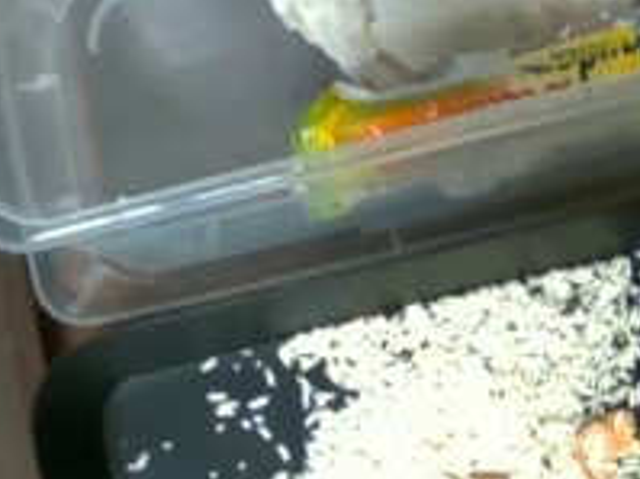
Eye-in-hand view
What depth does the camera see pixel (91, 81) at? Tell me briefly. It's 368 mm away.
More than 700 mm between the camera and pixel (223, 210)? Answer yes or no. no
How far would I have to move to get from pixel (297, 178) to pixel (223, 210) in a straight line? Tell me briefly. My estimate is 20 mm.
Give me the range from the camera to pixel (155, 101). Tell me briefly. Somewhere near 364 mm.
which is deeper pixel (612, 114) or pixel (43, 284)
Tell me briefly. It would be pixel (43, 284).
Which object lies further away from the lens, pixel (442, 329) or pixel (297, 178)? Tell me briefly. That's pixel (442, 329).
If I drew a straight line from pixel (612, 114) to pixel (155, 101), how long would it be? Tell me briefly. 160 mm or so.
